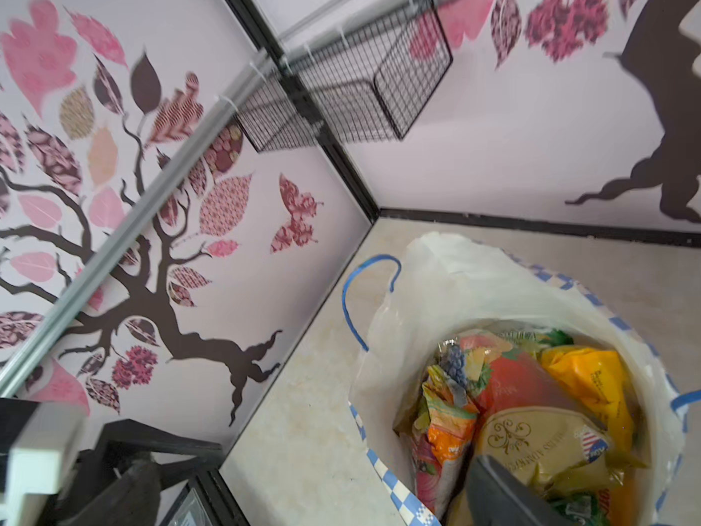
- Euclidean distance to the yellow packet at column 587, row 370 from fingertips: 40.8 cm
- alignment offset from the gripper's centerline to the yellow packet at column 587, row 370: 29.9 cm right; 15.4 cm down
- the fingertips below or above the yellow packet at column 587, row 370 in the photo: below
